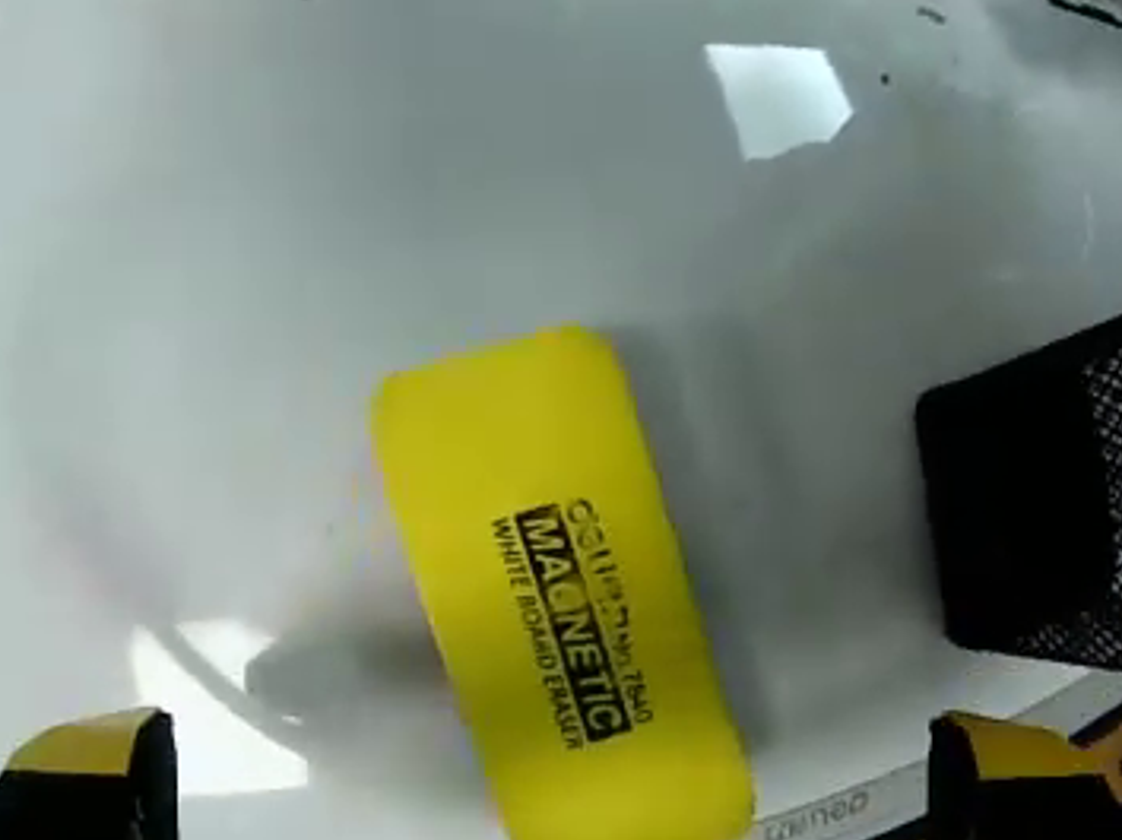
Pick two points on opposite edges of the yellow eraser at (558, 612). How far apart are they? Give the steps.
Real size ≈ 4.7 cm
Edge pixels: (442, 648), (681, 574)
Size in the image = √((681 − 442)² + (648 − 574)²) = 250 px
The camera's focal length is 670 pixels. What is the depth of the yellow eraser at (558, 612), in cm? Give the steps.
Depth = focal length × real size / size in the image = 670 × 4.7 / 250 = 12.6 cm
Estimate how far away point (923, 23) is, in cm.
18.6
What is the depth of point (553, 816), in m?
0.114
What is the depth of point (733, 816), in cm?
11.4
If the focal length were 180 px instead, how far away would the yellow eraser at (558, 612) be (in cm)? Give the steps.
Depth = focal length × real size / size in the image = 180 × 4.7 / 250 = 3.4 cm
